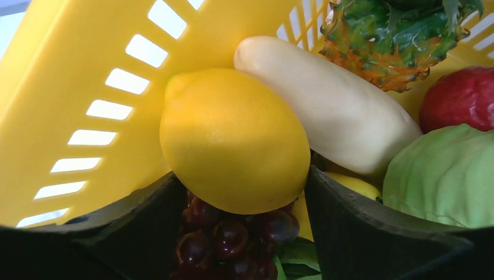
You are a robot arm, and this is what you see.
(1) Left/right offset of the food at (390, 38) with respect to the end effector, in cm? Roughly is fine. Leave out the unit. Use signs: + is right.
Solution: +10
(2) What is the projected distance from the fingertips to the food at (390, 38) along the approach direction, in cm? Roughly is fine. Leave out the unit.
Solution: 7
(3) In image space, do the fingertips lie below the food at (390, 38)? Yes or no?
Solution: yes
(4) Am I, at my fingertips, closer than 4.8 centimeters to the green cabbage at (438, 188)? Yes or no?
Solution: no
